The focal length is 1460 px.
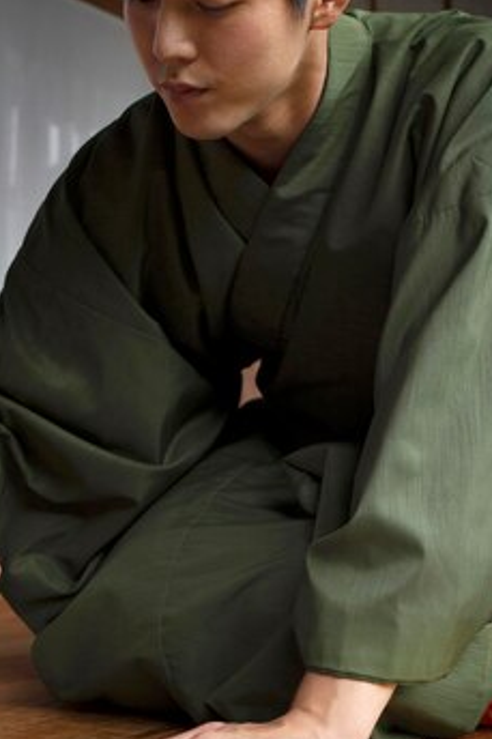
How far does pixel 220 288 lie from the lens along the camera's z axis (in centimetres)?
193

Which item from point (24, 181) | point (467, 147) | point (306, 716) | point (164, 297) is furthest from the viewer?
point (24, 181)

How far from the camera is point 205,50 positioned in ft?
5.39

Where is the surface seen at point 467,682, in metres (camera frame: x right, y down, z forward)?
(0.26, 0.36, 1.72)

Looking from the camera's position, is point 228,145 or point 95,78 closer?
point 228,145

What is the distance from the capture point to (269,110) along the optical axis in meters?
1.85

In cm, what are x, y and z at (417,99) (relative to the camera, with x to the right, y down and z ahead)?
(21, -33, 179)

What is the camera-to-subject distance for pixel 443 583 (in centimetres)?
144

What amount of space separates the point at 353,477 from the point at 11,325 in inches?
21.6

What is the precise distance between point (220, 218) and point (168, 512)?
0.40 m

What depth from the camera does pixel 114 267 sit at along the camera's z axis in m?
2.04

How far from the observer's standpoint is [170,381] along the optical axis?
2.00 m

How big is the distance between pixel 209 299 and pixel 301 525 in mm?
325

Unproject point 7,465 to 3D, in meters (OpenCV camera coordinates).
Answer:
(-0.32, 0.13, 1.97)

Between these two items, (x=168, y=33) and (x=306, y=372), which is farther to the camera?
(x=306, y=372)

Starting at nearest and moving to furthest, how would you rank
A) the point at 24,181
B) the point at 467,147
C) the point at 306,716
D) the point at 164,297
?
the point at 306,716 → the point at 467,147 → the point at 164,297 → the point at 24,181

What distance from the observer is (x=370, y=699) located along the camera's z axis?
4.66ft

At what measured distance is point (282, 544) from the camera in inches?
72.2

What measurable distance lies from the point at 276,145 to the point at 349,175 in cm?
12

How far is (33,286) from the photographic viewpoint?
2062 millimetres

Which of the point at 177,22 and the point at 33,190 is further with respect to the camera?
the point at 33,190

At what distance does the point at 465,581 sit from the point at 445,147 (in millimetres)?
517

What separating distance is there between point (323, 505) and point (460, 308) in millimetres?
354
